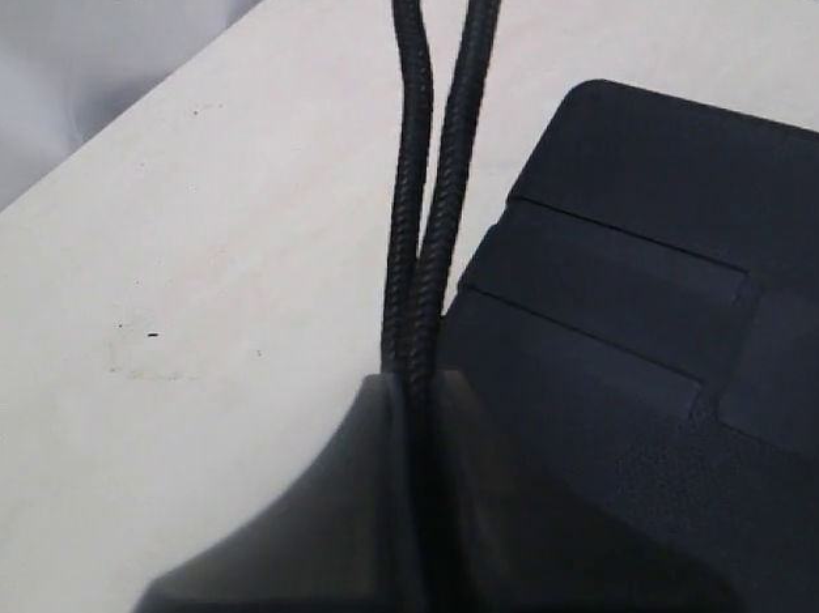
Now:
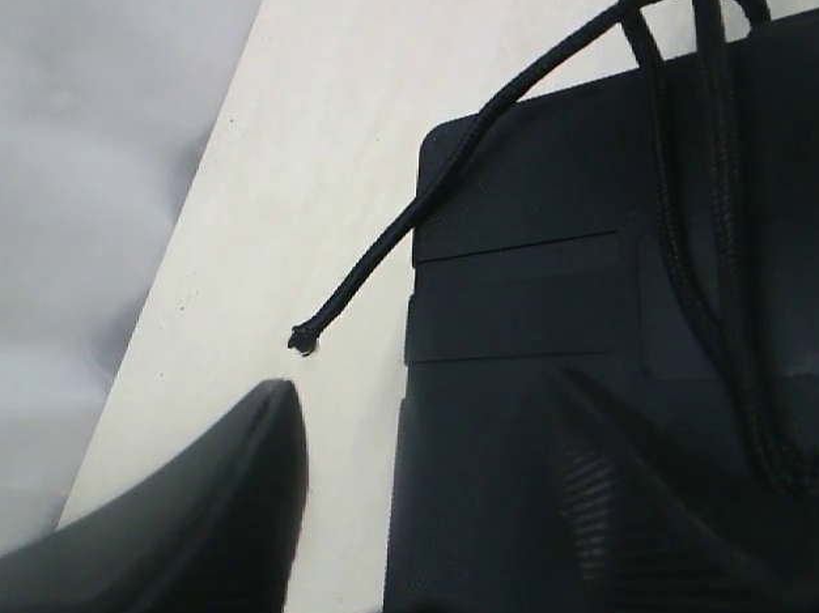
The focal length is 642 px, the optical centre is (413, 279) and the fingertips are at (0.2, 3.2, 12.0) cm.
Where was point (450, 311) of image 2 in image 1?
[532, 260]
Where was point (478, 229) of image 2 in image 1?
[597, 198]
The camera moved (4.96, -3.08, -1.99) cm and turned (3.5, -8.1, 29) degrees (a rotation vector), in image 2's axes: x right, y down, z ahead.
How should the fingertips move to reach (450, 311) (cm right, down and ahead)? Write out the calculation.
Match in image 1: (532, 260)
Lens distortion: small
Corrected for the turn = (532, 260) rotated by (-3.5, 8.1, -29) degrees = (609, 218)
Shift in x = 609 − 450 = 159 px
Pixels from centre = 609 − 413 = 196 px
Depth = (focal length × move right − pixels from centre × move ahead) / shift = (642 × 4.96 − 196 × (-1.99)) / 159 = (3184.32 − (-390.04)) / 159 = 3574.36 / 159 = 22.5 cm
Right of the camera = (x − centre x) × depth / focal length = (450 − 413) × 22.5 / 642 = 1.3 cm
Down from the camera = (y − centre y) × depth / focal length = (311 − 279) × 22.5 / 642 = 1.1 cm
Offset = (right, down, depth) − fingertips = (1.3, 1.1, 22.5) − (0.2, 3.2, 12.0) = (1.1, -2.1, 10.5) cm
Between the fingers? no
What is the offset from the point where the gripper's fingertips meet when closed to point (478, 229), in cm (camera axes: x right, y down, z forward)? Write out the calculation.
Match in image 1: (597, 198)
Lens distortion: small
Corrected for the turn = (597, 198) rotated by (-3.5, 8.1, -29) degrees = (637, 128)
Shift in x = 637 − 478 = 159 px
Pixels from centre = 637 − 413 = 224 px
Depth = (focal length × move right − pixels from centre × move ahead) / shift = (642 × 4.96 − 224 × (-1.99)) / 159 = (3184.32 − (-445.76)) / 159 = 3630.08 / 159 = 22.8 cm
Right of the camera = (x − centre x) × depth / focal length = (478 − 413) × 22.8 / 642 = 2.3 cm
Down from the camera = (y − centre y) × depth / focal length = (229 − 279) × 22.8 / 642 = -1.8 cm
Offset = (right, down, depth) − fingertips = (2.3, -1.8, 22.8) − (0.2, 3.2, 12.0) = (2.1, -5.0, 10.8) cm
Between the fingers? no
